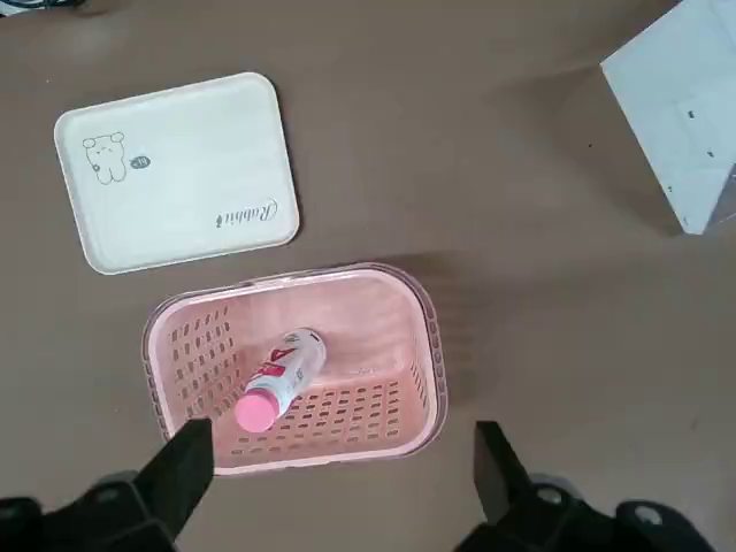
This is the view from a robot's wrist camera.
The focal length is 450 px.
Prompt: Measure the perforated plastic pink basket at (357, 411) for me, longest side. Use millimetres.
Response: About 298 millimetres.

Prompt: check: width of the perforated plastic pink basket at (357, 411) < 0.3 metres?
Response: yes

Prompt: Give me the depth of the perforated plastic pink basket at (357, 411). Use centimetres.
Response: The perforated plastic pink basket at (357, 411) sits about 54.3 centimetres away.

